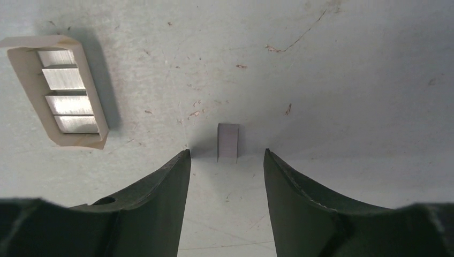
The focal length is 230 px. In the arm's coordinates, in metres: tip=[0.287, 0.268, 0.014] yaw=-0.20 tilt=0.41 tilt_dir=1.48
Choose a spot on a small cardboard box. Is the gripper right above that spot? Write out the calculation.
Small cardboard box: at (24, 45)
Where the gripper would land: (226, 151)
Gap right in the image ~ -0.092 m
Gap up in the image ~ 0.068 m
Image right, in the arm's axes = (cos(yaw), sin(yaw)) = (cos(-0.20), sin(-0.20)) = (0.980, -0.199)
Image up, in the arm's axes = (-sin(yaw), cos(yaw)) = (0.199, 0.980)
Move = gap right * image right + gap up * image up = -0.092 * (0.980, -0.199) + 0.068 * (0.199, 0.980) = (-0.077, 0.085) m
New position = tip + move = (0.287, 0.268) + (-0.077, 0.085) = (0.210, 0.353) m
Distance to move = sqrt((-0.077)**2 + 0.085**2) = 0.115 m
Lined up (within 0.02 m)? 0.115 >= 0.02, so no
